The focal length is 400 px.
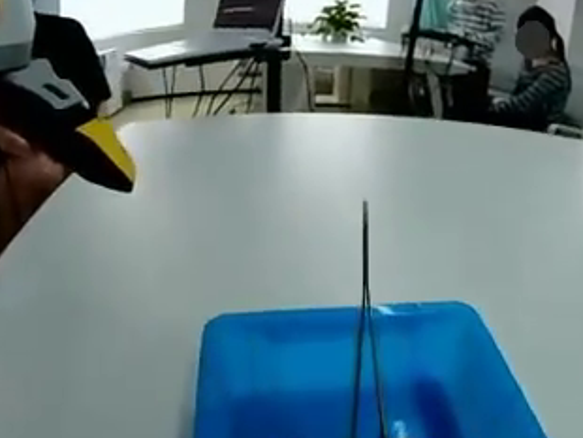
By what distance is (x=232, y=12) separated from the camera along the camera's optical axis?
0.856 m

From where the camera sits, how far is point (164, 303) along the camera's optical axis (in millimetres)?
252

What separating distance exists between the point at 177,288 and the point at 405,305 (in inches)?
6.36

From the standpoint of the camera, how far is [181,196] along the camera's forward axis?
394mm

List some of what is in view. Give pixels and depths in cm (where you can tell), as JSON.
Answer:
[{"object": "blue container", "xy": [277, 375], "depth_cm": 17.4}, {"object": "tweezers", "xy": [365, 318]}]

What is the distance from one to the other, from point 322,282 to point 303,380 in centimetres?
9.8

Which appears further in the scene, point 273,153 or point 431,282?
point 273,153

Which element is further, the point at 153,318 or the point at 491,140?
the point at 491,140

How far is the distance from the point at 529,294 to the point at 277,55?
2.298 feet

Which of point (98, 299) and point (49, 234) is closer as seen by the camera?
point (98, 299)

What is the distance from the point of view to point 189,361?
0.208 m

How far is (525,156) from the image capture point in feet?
1.768

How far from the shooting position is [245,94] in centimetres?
373.7

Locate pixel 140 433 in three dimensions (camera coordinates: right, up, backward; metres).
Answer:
(-0.080, -0.100, -0.165)

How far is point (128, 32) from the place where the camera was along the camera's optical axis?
12.644ft

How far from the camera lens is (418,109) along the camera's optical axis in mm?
2204

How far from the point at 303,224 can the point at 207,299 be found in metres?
0.117

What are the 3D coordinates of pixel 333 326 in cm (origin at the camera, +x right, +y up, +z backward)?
(1.8, -4.6, -16.8)
